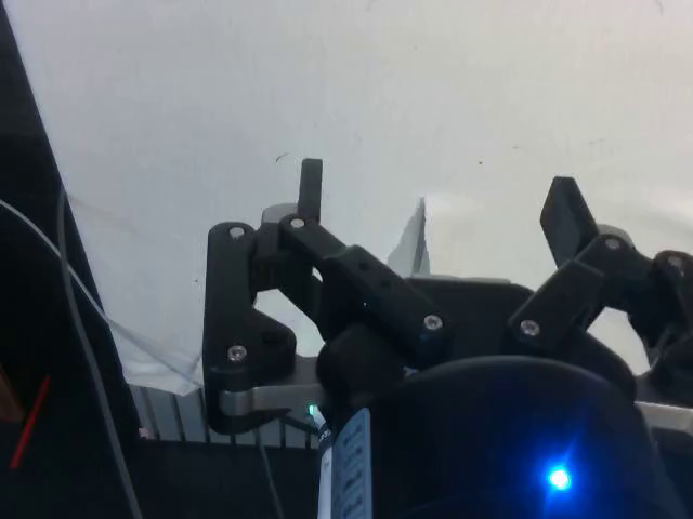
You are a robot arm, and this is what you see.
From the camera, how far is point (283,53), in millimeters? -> The depth is 572 millimeters.
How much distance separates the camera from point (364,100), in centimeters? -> 60.2 centimeters from the camera.
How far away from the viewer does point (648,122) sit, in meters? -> 0.607 meters or so.
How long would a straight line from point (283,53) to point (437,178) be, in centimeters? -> 19.7 centimeters
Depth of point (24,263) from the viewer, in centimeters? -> The depth is 94.4 centimeters.
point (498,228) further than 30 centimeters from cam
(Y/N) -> Y
